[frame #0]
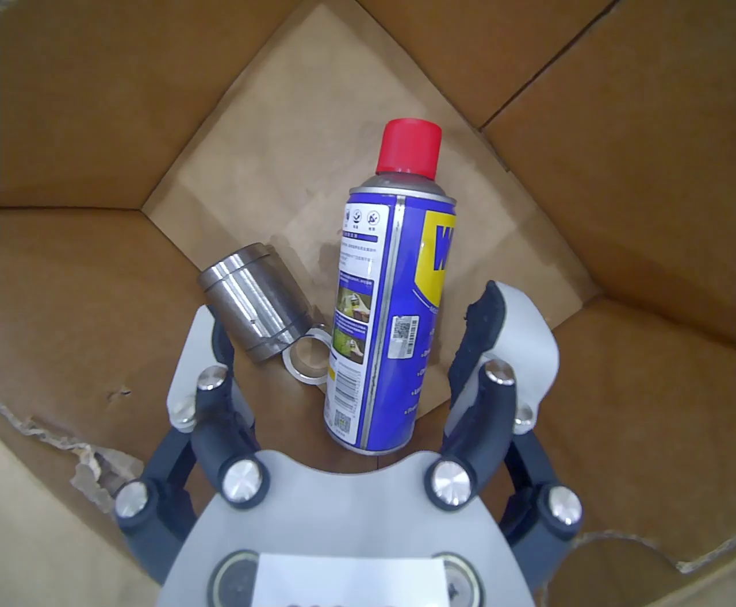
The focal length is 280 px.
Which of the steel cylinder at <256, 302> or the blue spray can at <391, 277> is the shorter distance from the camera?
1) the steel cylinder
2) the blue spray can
2
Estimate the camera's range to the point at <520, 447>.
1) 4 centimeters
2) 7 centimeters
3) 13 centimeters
2
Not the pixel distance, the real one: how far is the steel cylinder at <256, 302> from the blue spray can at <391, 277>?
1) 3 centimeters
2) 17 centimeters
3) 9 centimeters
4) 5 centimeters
3
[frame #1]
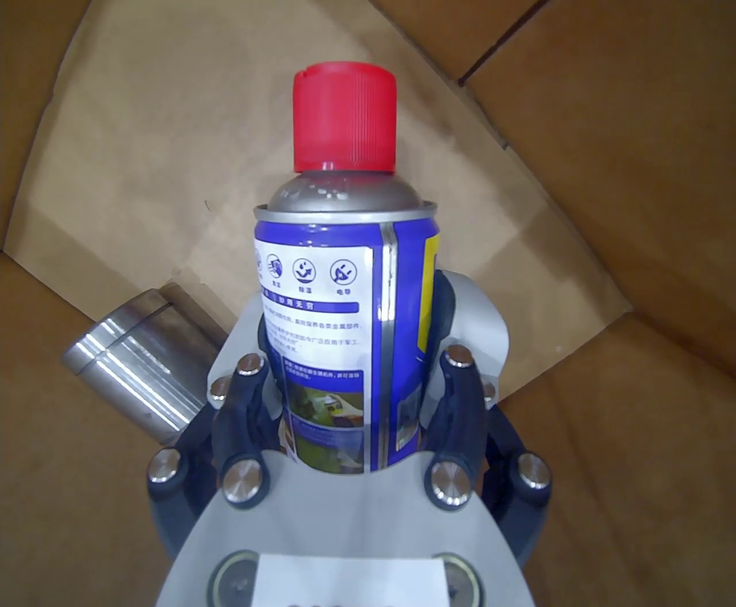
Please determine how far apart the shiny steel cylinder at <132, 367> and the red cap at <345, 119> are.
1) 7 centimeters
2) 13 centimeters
2
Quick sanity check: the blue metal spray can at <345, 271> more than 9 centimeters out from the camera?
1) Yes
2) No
2
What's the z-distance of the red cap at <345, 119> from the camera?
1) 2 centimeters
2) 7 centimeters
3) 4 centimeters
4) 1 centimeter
2
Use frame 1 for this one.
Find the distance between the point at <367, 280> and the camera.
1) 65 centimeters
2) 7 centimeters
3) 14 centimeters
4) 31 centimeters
2
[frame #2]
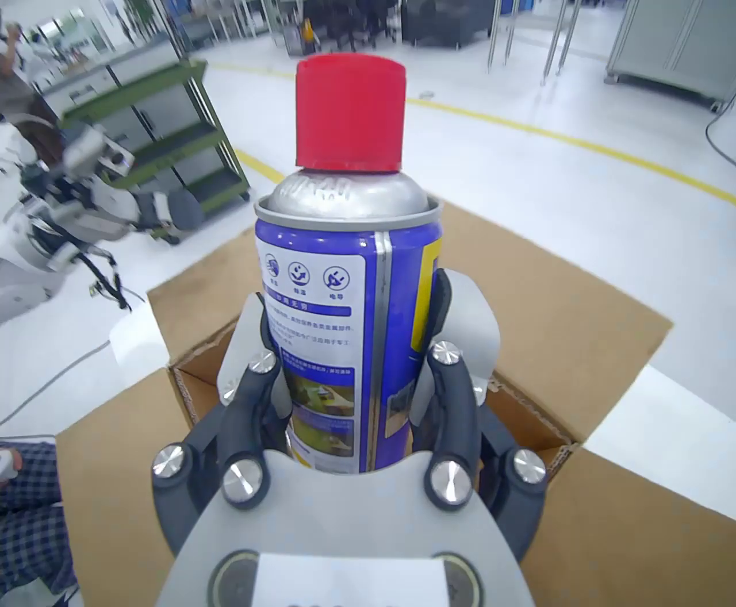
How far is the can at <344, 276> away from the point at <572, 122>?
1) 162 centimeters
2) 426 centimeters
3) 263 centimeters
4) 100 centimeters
3
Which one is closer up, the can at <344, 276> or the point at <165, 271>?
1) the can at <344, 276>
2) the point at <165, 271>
1
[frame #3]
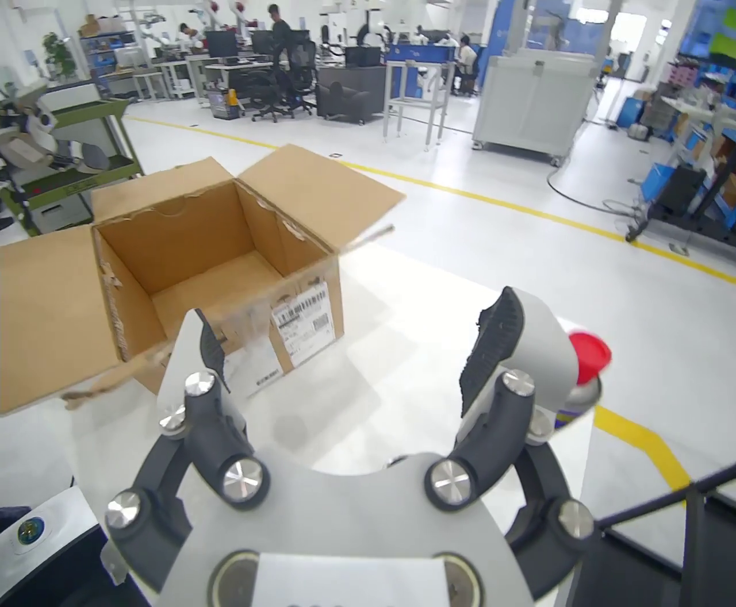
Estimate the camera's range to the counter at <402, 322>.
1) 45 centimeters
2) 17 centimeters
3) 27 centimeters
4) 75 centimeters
1
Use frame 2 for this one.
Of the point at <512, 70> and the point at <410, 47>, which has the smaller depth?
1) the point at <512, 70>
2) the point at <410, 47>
1
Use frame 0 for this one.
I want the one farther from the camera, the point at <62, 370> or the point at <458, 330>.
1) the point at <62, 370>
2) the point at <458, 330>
2
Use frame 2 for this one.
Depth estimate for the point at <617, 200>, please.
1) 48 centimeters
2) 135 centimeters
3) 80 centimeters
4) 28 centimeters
2
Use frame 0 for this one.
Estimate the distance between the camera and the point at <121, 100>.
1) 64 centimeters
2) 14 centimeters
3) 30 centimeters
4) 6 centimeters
2
